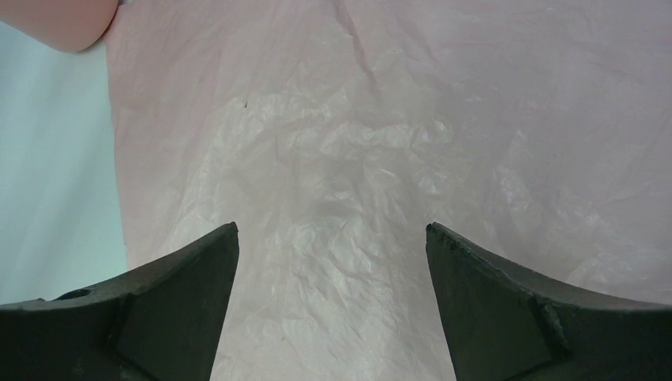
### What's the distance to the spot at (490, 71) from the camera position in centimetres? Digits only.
21.7

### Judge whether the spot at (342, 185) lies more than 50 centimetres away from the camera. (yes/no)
No.

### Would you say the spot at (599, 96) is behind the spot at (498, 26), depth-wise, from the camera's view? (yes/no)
No.

